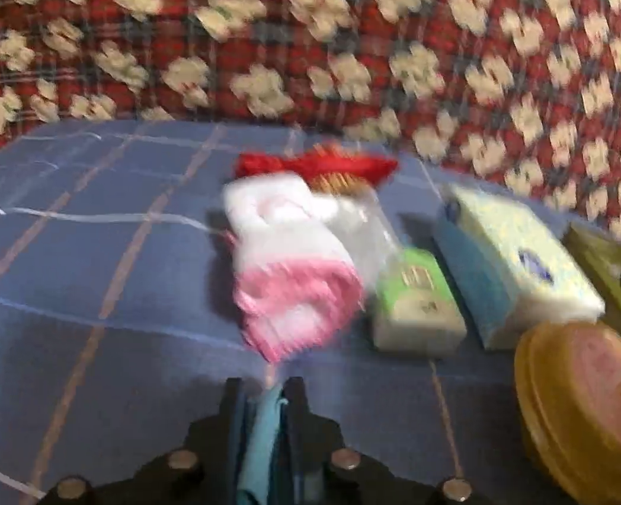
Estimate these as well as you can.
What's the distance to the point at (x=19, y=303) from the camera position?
15.1 cm, roughly.

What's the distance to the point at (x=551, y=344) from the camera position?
14.5 cm, roughly.

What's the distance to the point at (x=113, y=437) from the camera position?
11.4 cm, roughly.

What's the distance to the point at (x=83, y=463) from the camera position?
10.0 cm, roughly.

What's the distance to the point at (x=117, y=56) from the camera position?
37.4 cm, roughly.

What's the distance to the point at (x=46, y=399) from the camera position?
11.6 cm, roughly.

